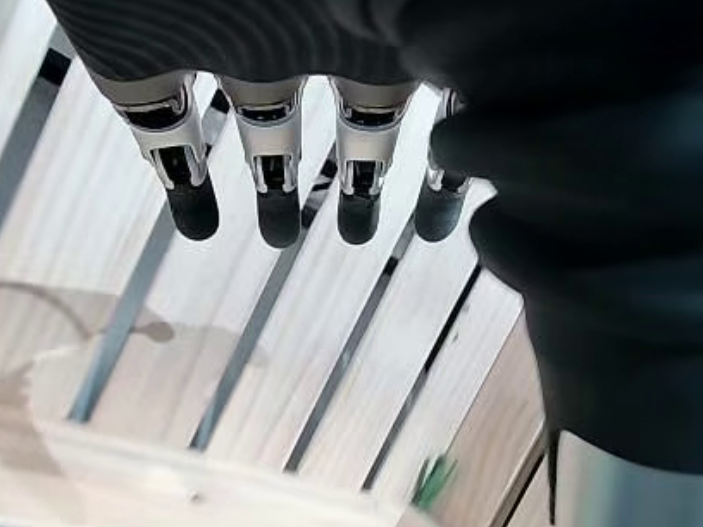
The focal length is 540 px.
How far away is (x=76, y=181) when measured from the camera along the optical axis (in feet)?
0.853

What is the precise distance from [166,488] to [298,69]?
24.8cm

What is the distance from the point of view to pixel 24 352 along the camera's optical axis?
257mm

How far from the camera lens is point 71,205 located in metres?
0.260

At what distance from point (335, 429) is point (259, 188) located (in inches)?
9.30

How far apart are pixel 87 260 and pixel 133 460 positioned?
10.6cm

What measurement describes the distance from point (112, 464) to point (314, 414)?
0.132 m

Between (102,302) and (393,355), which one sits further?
(393,355)

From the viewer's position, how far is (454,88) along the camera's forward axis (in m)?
0.065

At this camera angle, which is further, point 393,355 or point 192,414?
point 393,355

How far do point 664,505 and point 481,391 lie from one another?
1.235 feet

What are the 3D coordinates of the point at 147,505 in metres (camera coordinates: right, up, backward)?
(-0.102, -0.120, -0.248)

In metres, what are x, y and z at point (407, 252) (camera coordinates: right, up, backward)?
(0.035, 0.006, -0.354)

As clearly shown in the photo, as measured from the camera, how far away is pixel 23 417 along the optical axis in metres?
0.254

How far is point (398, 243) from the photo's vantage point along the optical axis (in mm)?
350

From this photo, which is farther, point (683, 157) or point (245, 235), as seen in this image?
point (245, 235)

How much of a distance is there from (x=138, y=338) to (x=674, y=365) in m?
0.275

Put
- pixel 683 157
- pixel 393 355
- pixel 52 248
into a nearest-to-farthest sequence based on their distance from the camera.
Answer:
pixel 683 157, pixel 52 248, pixel 393 355

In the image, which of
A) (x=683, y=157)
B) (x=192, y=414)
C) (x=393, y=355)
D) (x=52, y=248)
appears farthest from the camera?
(x=393, y=355)

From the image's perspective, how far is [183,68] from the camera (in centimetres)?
10.0

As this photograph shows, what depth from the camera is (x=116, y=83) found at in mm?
111

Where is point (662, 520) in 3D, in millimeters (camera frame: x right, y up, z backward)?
(33, -27, -56)

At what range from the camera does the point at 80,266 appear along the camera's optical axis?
0.869 ft
